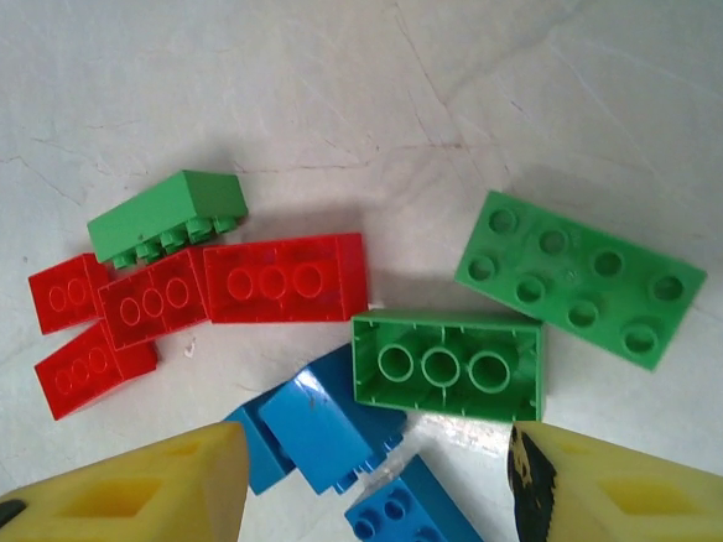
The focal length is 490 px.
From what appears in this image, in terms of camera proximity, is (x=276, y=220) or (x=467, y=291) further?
(x=276, y=220)

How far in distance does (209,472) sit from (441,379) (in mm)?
100

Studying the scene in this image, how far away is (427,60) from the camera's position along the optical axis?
0.569ft

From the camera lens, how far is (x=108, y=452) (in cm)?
27.7

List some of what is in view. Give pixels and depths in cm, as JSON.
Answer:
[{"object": "flat eight-stud green brick", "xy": [580, 276], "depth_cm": 14.0}, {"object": "upside-down green brick", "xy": [448, 364], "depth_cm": 16.7}]

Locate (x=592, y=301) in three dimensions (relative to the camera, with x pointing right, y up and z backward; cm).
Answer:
(6.7, -0.9, -14.0)

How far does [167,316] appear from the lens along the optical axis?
21.6 centimetres

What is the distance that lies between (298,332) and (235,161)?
8.1 cm

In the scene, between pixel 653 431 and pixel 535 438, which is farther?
pixel 653 431

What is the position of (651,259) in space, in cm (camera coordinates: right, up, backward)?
(8.0, 0.3, -13.2)

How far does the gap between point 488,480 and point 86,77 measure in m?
0.273

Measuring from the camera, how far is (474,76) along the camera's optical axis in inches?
6.56

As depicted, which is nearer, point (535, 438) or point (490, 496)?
point (535, 438)

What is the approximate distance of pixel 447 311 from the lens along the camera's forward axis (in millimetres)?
178

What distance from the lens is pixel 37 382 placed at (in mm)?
300

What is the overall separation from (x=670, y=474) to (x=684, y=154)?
111mm

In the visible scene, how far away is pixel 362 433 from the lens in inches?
6.59

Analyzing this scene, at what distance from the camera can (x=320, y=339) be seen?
206 millimetres
